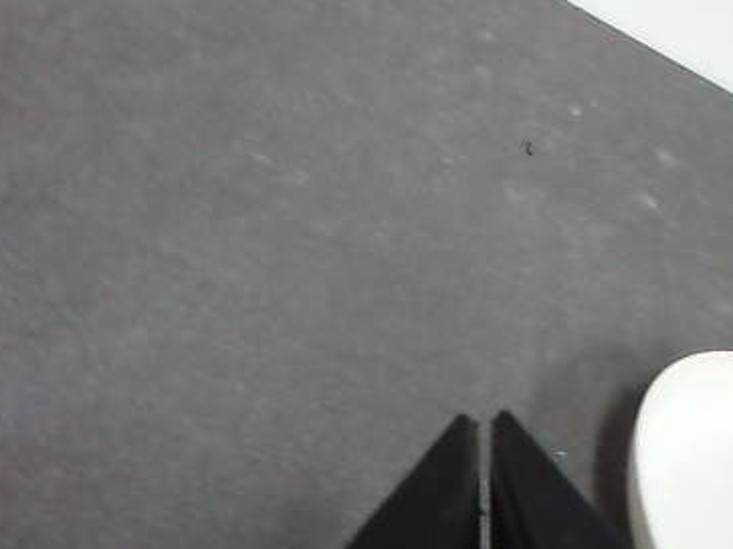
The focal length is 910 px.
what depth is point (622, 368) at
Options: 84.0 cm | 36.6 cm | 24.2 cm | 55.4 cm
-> 36.6 cm
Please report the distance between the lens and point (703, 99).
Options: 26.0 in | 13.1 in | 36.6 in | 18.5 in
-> 26.0 in
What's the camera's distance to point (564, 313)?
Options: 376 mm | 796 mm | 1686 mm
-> 376 mm
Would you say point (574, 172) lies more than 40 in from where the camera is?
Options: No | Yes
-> No
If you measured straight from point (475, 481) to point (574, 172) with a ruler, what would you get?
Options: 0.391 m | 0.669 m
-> 0.391 m
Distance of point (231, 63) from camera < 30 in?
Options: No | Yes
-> Yes
